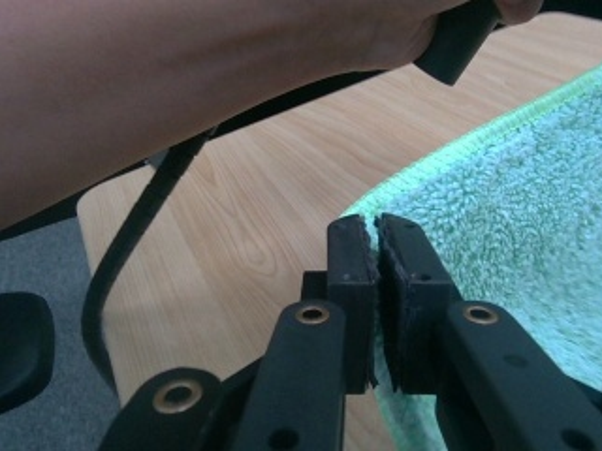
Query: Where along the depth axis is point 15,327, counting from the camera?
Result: ~28.5 centimetres
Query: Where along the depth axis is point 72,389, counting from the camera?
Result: ~97.0 centimetres
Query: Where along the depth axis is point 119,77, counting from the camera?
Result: ~12.8 centimetres
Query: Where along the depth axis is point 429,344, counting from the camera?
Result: ~7.2 centimetres
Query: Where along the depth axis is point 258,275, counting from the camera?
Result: ~25.5 centimetres
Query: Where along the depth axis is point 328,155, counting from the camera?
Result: ~34.1 centimetres
